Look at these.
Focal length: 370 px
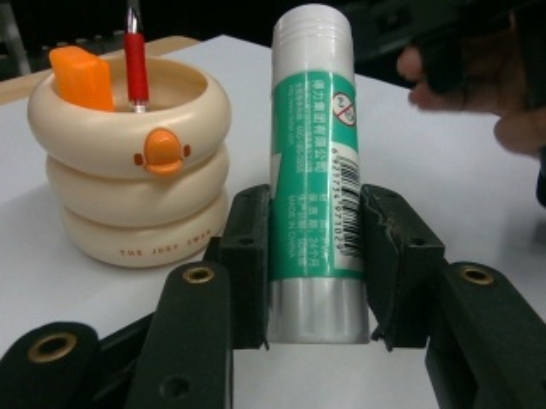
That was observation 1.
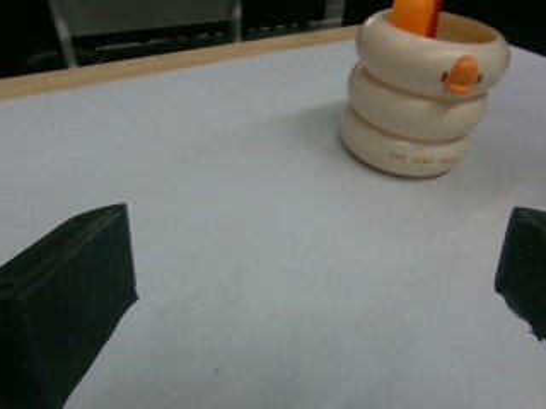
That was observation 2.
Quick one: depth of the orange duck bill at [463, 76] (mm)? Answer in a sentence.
I'd estimate 218 mm.
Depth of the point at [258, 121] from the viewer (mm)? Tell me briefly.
Approximately 331 mm.
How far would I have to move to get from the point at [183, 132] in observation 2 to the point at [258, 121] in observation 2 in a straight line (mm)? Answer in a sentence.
They're about 67 mm apart.
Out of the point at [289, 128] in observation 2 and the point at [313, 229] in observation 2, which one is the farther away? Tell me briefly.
The point at [289, 128] in observation 2, by depth.
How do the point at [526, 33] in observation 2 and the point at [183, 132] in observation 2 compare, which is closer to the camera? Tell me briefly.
The point at [183, 132] in observation 2, I think.
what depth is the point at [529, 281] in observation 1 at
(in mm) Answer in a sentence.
I'd say 253 mm.
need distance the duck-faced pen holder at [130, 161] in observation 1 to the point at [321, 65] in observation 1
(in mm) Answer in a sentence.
It's about 110 mm.
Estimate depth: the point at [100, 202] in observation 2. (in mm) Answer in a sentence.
The camera is 239 mm from the point at [100, 202] in observation 2.
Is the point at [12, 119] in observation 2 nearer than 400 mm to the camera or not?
yes
